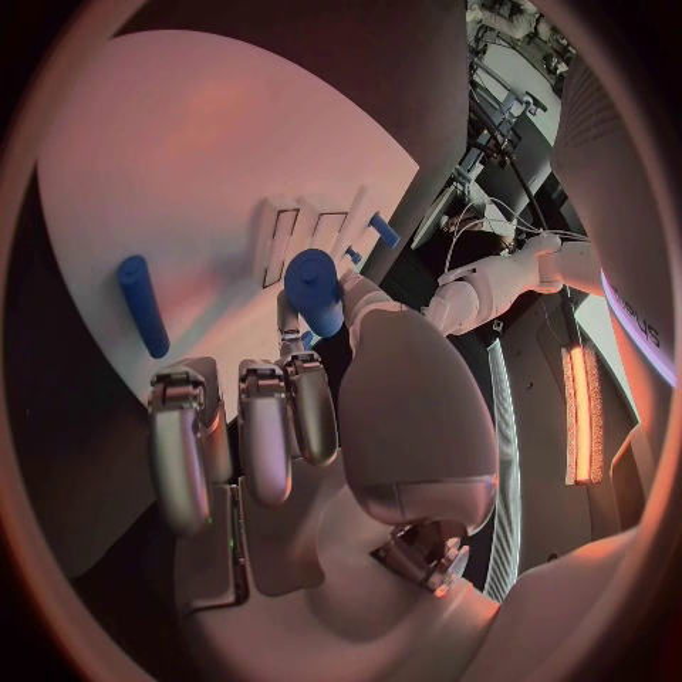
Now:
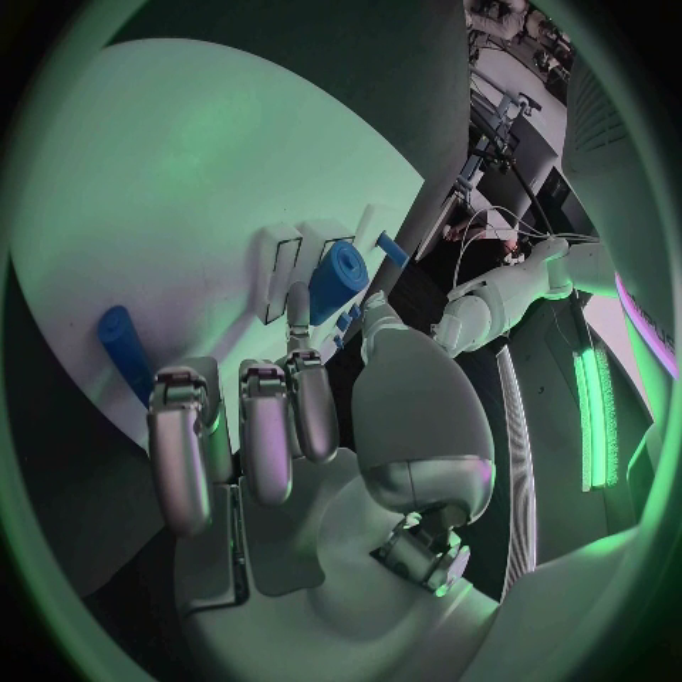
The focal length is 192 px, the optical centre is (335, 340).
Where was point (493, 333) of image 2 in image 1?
[481, 318]
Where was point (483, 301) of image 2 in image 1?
[472, 287]
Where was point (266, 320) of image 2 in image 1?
[264, 284]
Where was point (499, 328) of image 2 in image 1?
[486, 315]
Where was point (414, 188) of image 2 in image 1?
[408, 174]
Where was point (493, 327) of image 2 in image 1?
[481, 313]
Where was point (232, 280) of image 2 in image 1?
[235, 243]
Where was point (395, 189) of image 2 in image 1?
[389, 173]
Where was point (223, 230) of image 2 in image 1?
[231, 197]
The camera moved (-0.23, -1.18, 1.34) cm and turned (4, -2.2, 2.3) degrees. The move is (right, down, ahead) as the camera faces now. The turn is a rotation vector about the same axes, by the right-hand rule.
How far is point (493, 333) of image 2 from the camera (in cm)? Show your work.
In image 1: (481, 318)
Lens distortion: too large to triangulate
Depth ≈ 29.6 cm
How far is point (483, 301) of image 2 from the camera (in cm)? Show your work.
In image 1: (472, 287)
Lens distortion: too large to triangulate
Depth ≈ 28.1 cm
